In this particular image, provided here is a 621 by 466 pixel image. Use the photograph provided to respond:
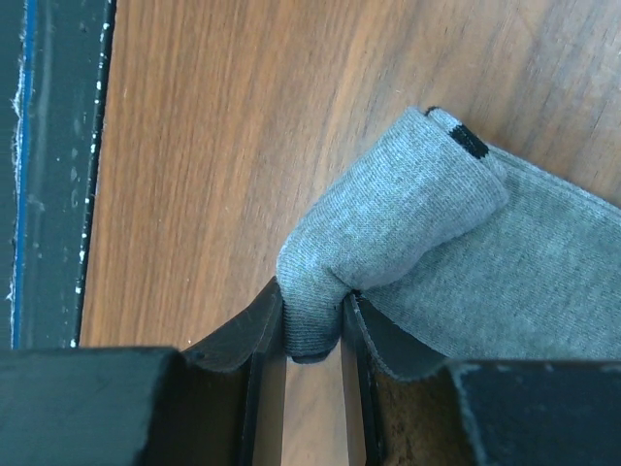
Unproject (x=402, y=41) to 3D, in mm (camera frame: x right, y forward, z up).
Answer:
(30, 135, 71)

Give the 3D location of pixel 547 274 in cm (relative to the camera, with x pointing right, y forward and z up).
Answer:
(7.3, 12.1, -1.1)

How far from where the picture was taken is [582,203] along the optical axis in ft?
0.378

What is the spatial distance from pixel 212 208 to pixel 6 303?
0.208 m

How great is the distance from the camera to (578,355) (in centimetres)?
12.0

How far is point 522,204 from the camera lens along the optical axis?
0.121 metres

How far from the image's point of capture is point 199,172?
0.185 metres

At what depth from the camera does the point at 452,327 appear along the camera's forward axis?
0.135 meters

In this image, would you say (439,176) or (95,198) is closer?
(439,176)

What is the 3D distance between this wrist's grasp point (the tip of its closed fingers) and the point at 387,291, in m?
0.028

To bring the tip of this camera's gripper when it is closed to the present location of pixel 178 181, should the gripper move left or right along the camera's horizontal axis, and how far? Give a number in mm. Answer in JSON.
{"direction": "left", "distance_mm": 69}

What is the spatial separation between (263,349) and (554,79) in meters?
0.118

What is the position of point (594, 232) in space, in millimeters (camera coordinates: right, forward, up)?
(84, 115, 2)

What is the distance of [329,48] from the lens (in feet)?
0.483

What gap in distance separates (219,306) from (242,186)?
2.45 inches

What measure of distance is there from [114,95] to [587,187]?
0.719 ft

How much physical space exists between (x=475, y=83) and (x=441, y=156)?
4.0 cm

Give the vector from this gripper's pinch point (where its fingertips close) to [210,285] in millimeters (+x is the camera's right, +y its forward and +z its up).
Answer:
(-54, 44, -6)

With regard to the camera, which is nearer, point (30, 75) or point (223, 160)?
point (223, 160)

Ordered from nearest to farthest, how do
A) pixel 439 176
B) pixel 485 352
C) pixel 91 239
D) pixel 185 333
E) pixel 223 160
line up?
pixel 439 176 → pixel 485 352 → pixel 223 160 → pixel 185 333 → pixel 91 239

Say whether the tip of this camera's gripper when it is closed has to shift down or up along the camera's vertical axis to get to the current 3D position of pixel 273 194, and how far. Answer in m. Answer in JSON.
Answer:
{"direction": "up", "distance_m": 0.037}

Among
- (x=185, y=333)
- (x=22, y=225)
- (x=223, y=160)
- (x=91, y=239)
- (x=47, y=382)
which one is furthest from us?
(x=22, y=225)

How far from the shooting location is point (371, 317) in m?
0.101

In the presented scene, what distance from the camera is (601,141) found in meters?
0.115

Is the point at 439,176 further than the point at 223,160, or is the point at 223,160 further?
the point at 223,160

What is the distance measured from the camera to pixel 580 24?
11.3cm

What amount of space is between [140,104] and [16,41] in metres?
0.101
